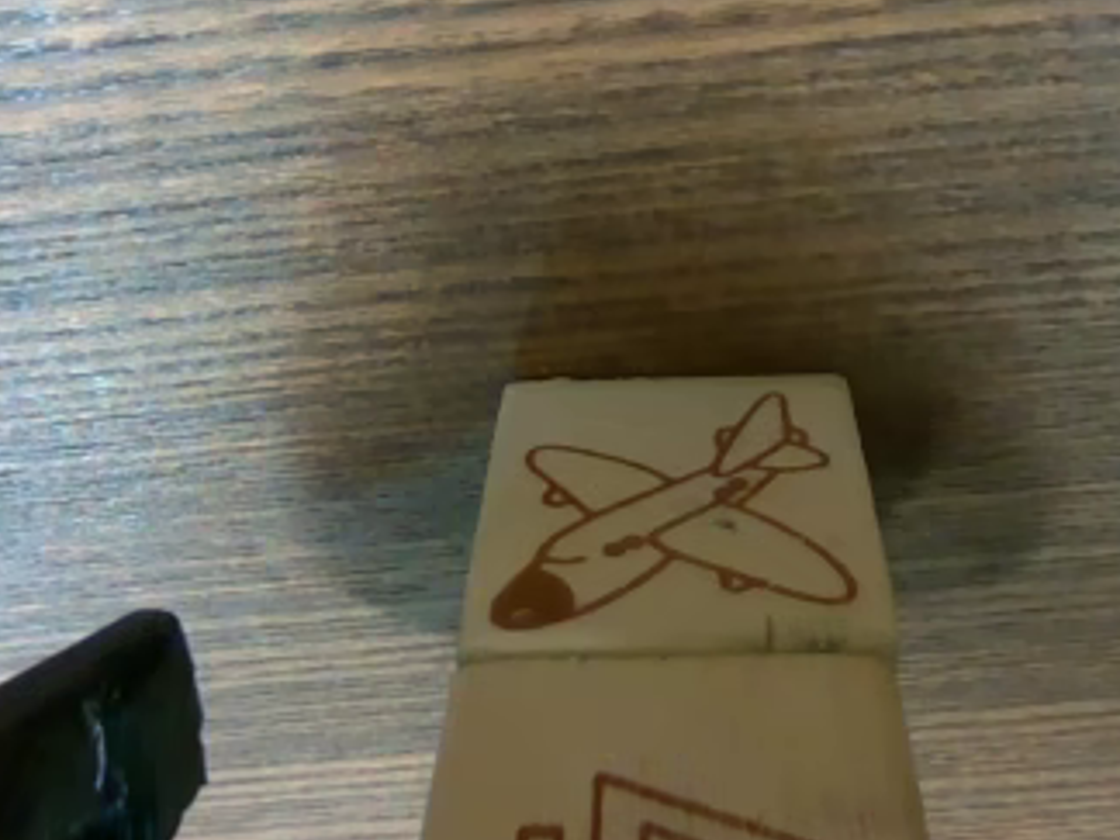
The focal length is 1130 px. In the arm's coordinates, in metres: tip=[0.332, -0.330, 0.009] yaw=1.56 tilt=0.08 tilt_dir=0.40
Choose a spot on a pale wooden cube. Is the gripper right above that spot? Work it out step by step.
Pale wooden cube: at (634, 772)
Spot straight below the gripper: (695, 523)
Offset right in the picture ≈ -0.004 m
Offset up in the picture ≈ 0.020 m (measured parallel to the ground, though from here the point appears below the landing spot)
Picture right, in the arm's axes = (cos(yaw), sin(yaw)) = (cos(1.56), sin(1.56)) = (0.011, 1.000)
Picture up, in the arm's axes = (-sin(yaw), cos(yaw)) = (-1.000, 0.011)
Move = offset right × picture right + offset up × picture up = -0.004 × (0.011, 1.000) + 0.020 × (-1.000, 0.011) = (-0.020, -0.004) m
Target = tip + move = (0.332, -0.330) + (-0.020, -0.004) = (0.312, -0.334) m
Distance to move = √((-0.020)² + (-0.004)²) = 0.02040 m
Lined up (within 0.02 m)? 0.02040 ≥ 0.02, so no
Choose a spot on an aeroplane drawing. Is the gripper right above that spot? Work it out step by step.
Aeroplane drawing: at (658, 516)
Spot straight below the gripper: (695, 523)
Offset right in the picture ≈ -0.003 m
Offset up in the picture ≈ 0.020 m
Picture right, in the arm's axes = (cos(yaw), sin(yaw)) = (cos(1.56), sin(1.56)) = (0.011, 1.000)
Picture up, in the arm's axes = (-sin(yaw), cos(yaw)) = (-1.000, 0.011)
Move = offset right × picture right + offset up × picture up = -0.003 × (0.011, 1.000) + 0.020 × (-1.000, 0.011) = (-0.020, -0.003) m
Target = tip + move = (0.332, -0.330) + (-0.020, -0.003) = (0.312, -0.333) m
Distance to move = √((-0.020)² + (-0.003)²) = 0.02022 m
Lined up (within 0.02 m)? 0.02022 ≥ 0.02, so no
